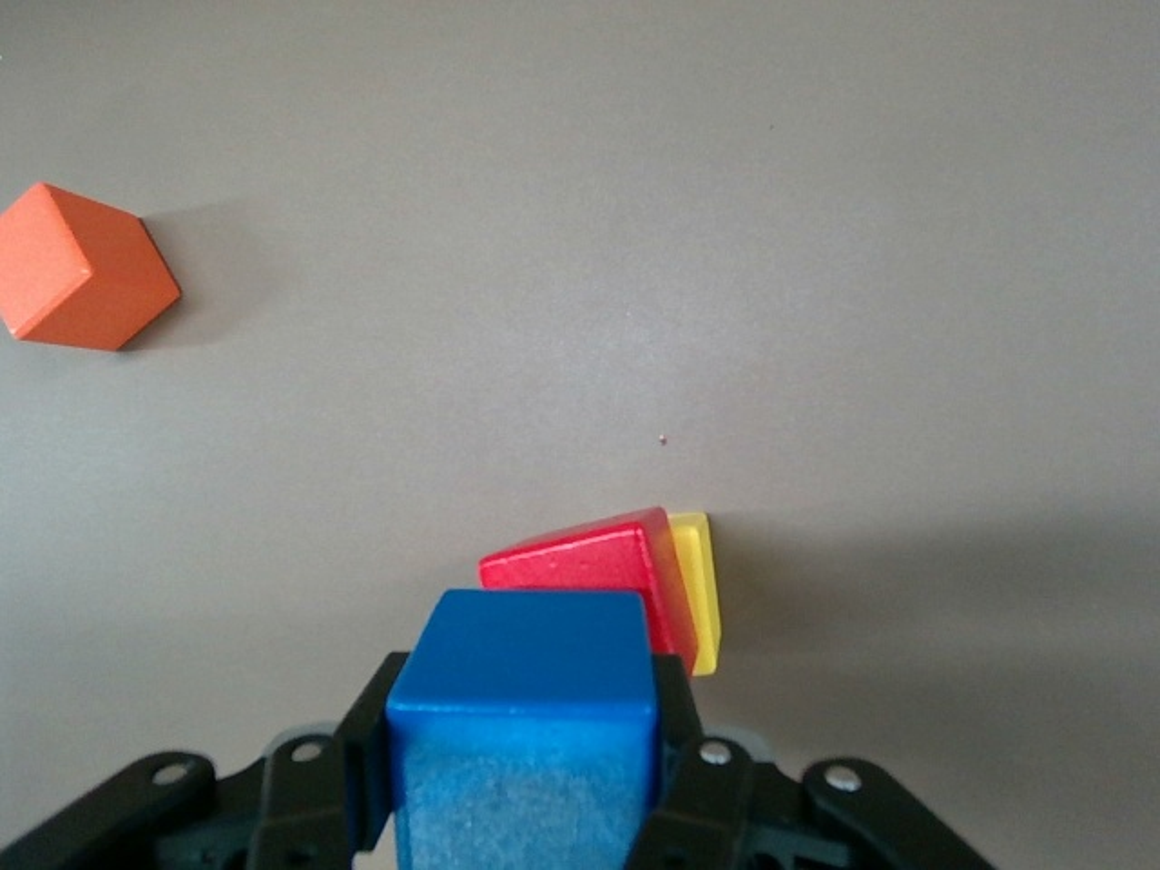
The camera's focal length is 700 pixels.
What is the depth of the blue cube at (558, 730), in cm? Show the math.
Physical span ≈ 4.9 cm
Opposite edges: (390, 730), (657, 730)
Apparent span = 657 - 390 = 267 px
Distance from the camera = focal length × physical span / apparent span = 700 × 4.9 / 267 = 12.8 cm
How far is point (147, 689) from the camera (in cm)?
34.4
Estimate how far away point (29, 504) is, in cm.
36.1
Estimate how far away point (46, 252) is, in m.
0.293
